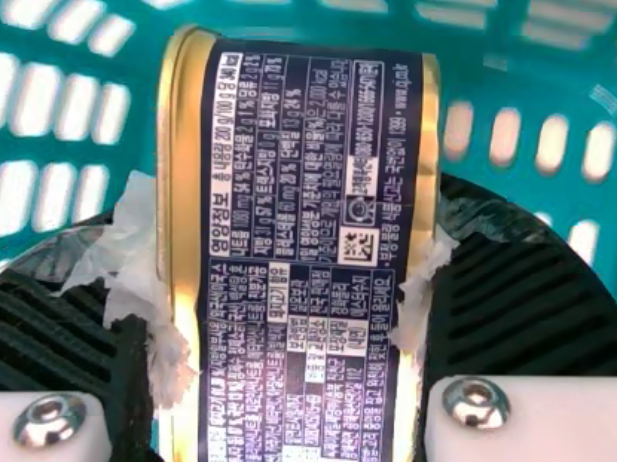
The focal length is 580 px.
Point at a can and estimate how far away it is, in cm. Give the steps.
Position in the image: (299, 153)
Edges: (158, 256), (420, 263)
Size in the image = sqrt((420 - 158)^2 + (263 - 256)^2) = 262 px
Actual size ≈ 4.6 cm
Distance = focal length * actual size / size in the image = 580 * 4.6 / 262 = 10.2 cm
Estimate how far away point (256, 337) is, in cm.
10.3
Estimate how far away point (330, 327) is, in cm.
10.2
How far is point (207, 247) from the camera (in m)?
0.10
